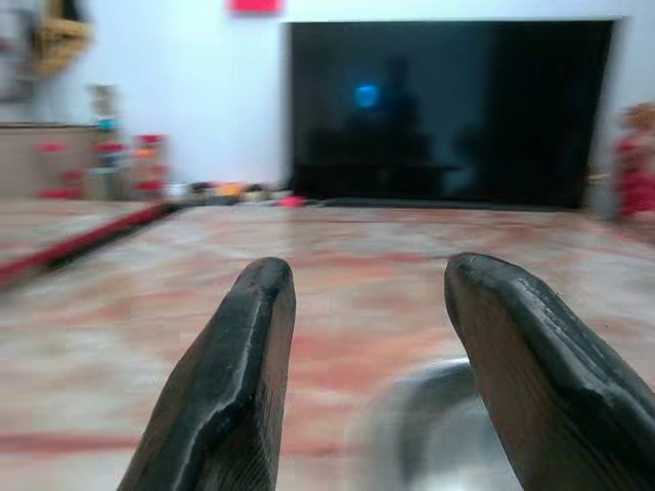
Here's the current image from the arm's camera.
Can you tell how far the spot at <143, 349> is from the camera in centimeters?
33.8

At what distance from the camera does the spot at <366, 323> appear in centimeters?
36.7

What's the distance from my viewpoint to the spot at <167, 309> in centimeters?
41.0

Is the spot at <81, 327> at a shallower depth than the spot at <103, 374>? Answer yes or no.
No

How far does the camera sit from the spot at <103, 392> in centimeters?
28.5

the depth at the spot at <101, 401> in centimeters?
27.6

